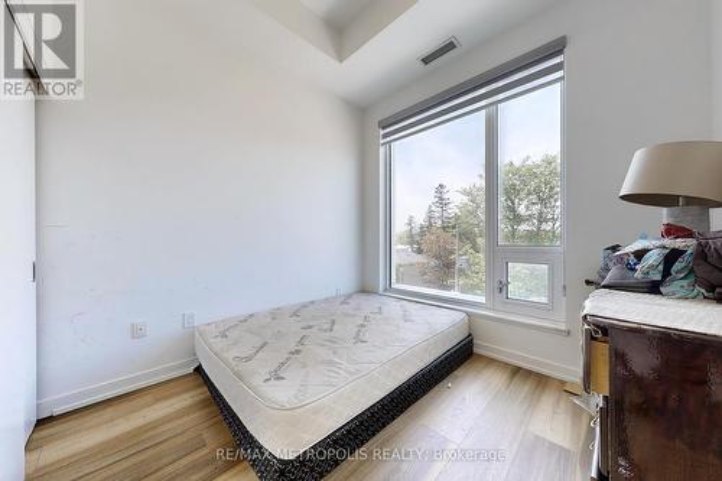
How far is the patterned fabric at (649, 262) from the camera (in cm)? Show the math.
Endpoints: (658, 248), (649, 279)
Real size: about 11.4 cm
Size in pixels = sqrt((658 - 649)^2 + (279 - 248)^2) = 32 px
Focal length: about 270 px
Depth = focal length * real size / size in pixels = 270 * 11.4 / 32 = 96.2 cm
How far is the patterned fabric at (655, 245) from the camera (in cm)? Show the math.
Endpoints: (621, 248), (695, 240)
Real size: about 28.3 cm
Size in pixels = sqrt((695 - 621)^2 + (248 - 240)^2) = 74 px
Depth = focal length * real size / size in pixels = 270 * 28.3 / 74 = 103.3 cm
